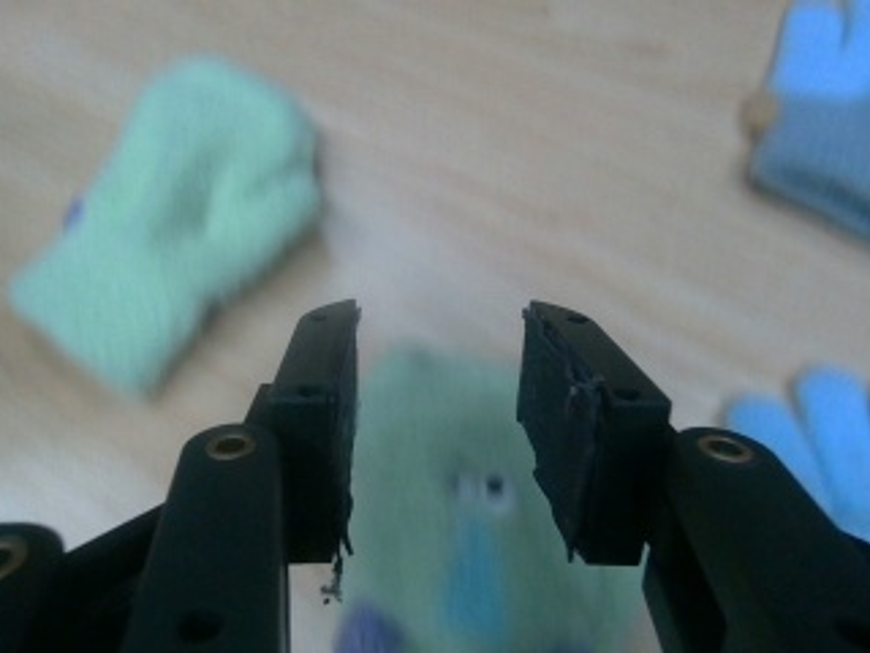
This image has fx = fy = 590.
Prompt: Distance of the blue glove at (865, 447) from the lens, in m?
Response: It's about 0.161 metres away.

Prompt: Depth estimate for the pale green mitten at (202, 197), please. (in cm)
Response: It's about 18.5 centimetres away.

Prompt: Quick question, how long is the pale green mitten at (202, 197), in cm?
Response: I'd guess 10.8 centimetres.

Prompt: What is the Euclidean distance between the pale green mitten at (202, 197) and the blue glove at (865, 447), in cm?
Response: Looks like 20.5 centimetres.

